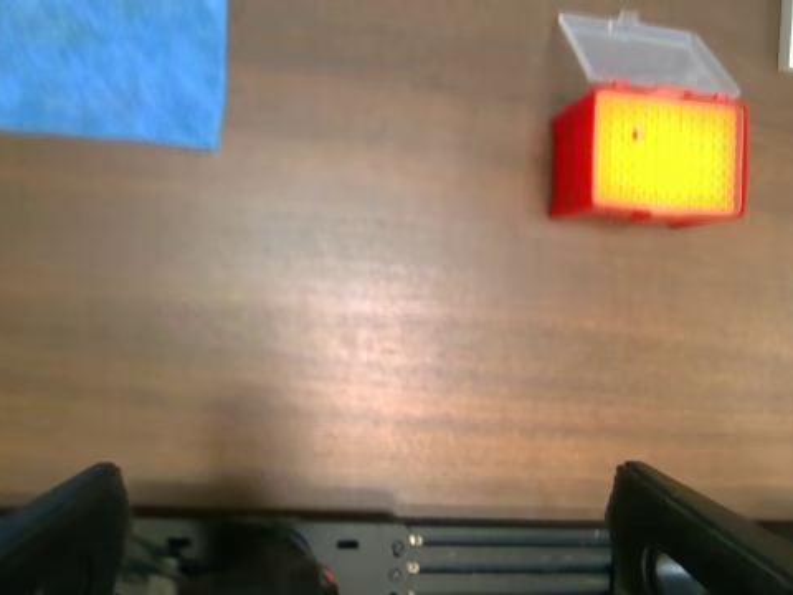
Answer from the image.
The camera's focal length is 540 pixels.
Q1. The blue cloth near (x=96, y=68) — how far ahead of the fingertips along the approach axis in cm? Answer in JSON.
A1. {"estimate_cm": 31.0}

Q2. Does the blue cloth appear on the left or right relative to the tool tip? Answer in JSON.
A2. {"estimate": "left"}

